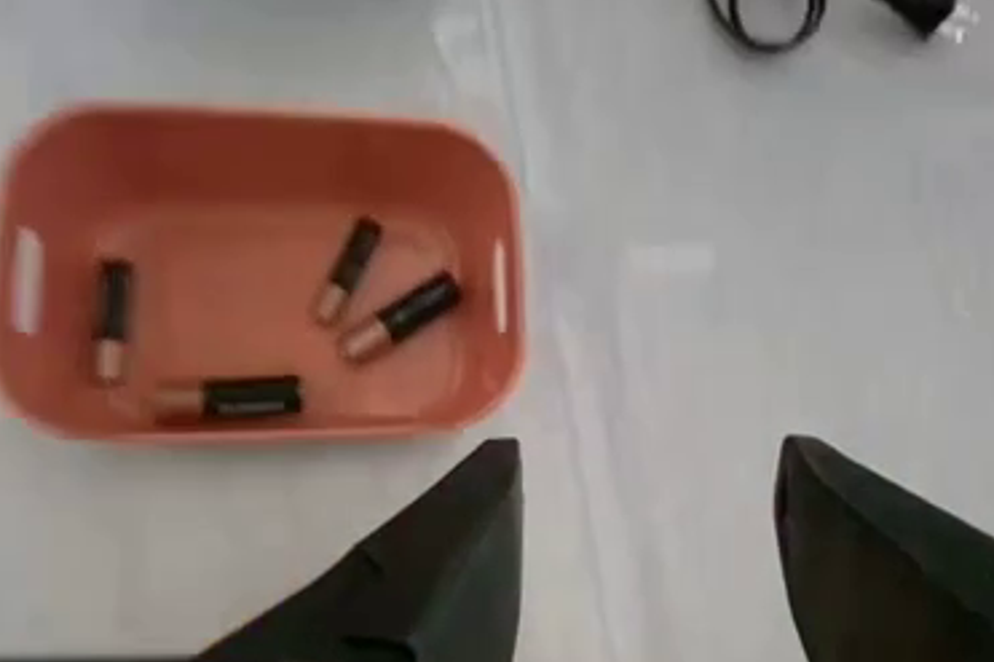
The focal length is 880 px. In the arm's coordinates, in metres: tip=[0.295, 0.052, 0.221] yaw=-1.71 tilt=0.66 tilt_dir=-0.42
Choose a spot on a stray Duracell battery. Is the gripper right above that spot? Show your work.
Stray Duracell battery: pixel (247, 398)
Where the gripper would land: (481, 555)
Gap right in the image ≈ -0.083 m
Gap up in the image ≈ 0.049 m
Image right, in the arm's axes = (cos(yaw), sin(yaw)) = (cos(-1.71), sin(-1.71)) = (-0.139, -0.990)
Image up, in the arm's axes = (-sin(yaw), cos(yaw)) = (0.990, -0.139)
Move = gap right × image right + gap up × image up = -0.083 × (-0.139, -0.990) + 0.049 × (0.990, -0.139) = (0.060, 0.075) m
Target = tip + move = (0.295, 0.052) + (0.060, 0.075) = (0.355, 0.127) m
Distance to move = √(0.060² + 0.075²) = 0.096 m
Lined up (within 0.02 m)? 0.096 ≥ 0.02, so no
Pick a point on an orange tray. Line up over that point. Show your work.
Orange tray: pixel (218, 196)
Where the gripper would land: (481, 555)
Gap right in the image ≈ -0.101 m
Gap up in the image ≈ 0.121 m
Image right, in the arm's axes = (cos(yaw), sin(yaw)) = (cos(-1.71), sin(-1.71)) = (-0.139, -0.990)
Image up, in the arm's axes = (-sin(yaw), cos(yaw)) = (0.990, -0.139)
Move = gap right × image right + gap up × image up = -0.101 × (-0.139, -0.990) + 0.121 × (0.990, -0.139) = (0.134, 0.083) m
Target = tip + move = (0.295, 0.052) + (0.134, 0.083) = (0.429, 0.135) m
Distance to move = √(0.134² + 0.083²) = 0.158 m
Lined up before the move (within 0.02 m)? 0.158 ≥ 0.02, so no
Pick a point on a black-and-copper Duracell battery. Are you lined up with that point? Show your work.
Black-and-copper Duracell battery: pixel (427, 304)
Where the gripper would land: (481, 555)
Gap right in the image ≈ -0.025 m
Gap up in the image ≈ 0.087 m
Image right, in the arm's axes = (cos(yaw), sin(yaw)) = (cos(-1.71), sin(-1.71)) = (-0.139, -0.990)
Image up, in the arm's axes = (-sin(yaw), cos(yaw)) = (0.990, -0.139)
Move = gap right × image right + gap up × image up = -0.025 × (-0.139, -0.990) + 0.087 × (0.990, -0.139) = (0.090, 0.013) m
Target = tip + move = (0.295, 0.052) + (0.090, 0.013) = (0.385, 0.065) m
Distance to move = √(0.090² + 0.013²) = 0.091 m
Lined up (within 0.02 m)? 0.091 ≥ 0.02, so no
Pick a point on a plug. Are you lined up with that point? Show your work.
Plug: pixel (925, 6)
Where the gripper would land: (481, 555)
Gap right in the image ≈ 0.198 m
Gap up in the image ≈ 0.252 m
Image right, in the arm's axes = (cos(yaw), sin(yaw)) = (cos(-1.71), sin(-1.71)) = (-0.139, -0.990)
Image up, in the arm's axes = (-sin(yaw), cos(yaw)) = (0.990, -0.139)
Move = gap right × image right + gap up × image up = 0.198 × (-0.139, -0.990) + 0.252 × (0.990, -0.139) = (0.222, -0.231) m
Target = tip + move = (0.295, 0.052) + (0.222, -0.231) = (0.517, -0.179) m
Distance to move = √(0.222² + (-0.231)²) = 0.320 m
Lined up (within 0.02 m)? 0.320 ≥ 0.02, so no
